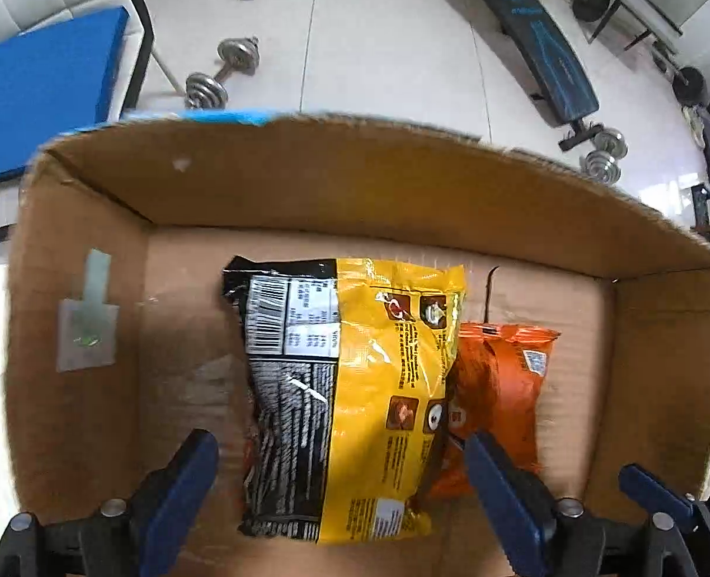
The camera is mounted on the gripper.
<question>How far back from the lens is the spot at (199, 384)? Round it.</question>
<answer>18 centimeters</answer>
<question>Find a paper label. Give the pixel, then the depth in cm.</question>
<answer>(87, 322), 13 centimeters</answer>
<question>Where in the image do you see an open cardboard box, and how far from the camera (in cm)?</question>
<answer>(373, 181), 13 centimeters</answer>
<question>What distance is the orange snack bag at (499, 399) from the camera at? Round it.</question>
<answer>17 centimeters</answer>
